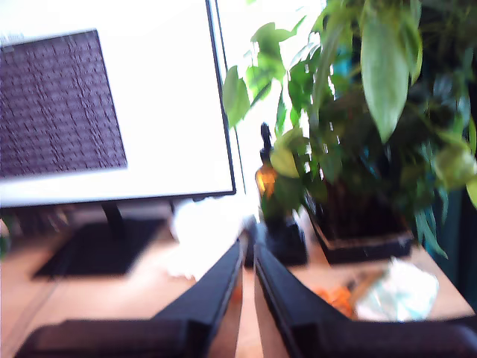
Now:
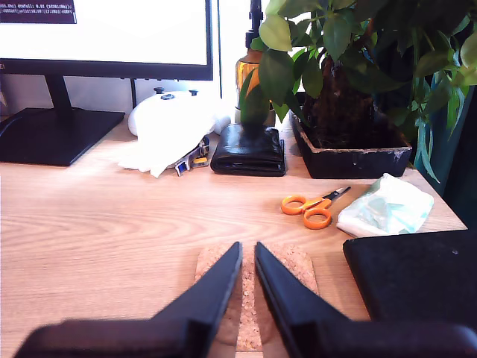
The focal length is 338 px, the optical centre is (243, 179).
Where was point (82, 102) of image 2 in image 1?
[130, 213]
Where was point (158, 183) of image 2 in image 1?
hidden
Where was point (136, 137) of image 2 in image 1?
[178, 243]
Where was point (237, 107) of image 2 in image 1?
[260, 208]
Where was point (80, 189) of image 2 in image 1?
[140, 300]
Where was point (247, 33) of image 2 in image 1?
[261, 153]
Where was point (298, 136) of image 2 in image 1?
[315, 229]
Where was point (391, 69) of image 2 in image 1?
[382, 174]
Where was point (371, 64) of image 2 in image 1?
[364, 174]
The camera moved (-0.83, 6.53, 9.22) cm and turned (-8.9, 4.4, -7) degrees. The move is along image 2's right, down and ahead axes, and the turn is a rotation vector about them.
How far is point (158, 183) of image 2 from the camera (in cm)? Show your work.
In image 1: hidden, so can't triangulate
Depth ≈ 41.1 cm
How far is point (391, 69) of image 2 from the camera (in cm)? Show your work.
In image 1: (382, 174)
Lens distortion: small
Corrected for the turn = (382, 174) rotated by (8.9, -4.4, 7) degrees = (357, 137)
Parallax in y = 137 − 69 = 68 px
Pixels from centre = 137 − 179 = -42 px
Depth = (focal length × move down − pixels from centre × move ahead) ÷ parallax = (338 × 6.53 − (-42) × 9.22) ÷ 68 = (2207.14 − (-387.24)) ÷ 68 = 2594.38 ÷ 68 = 38.2 cm
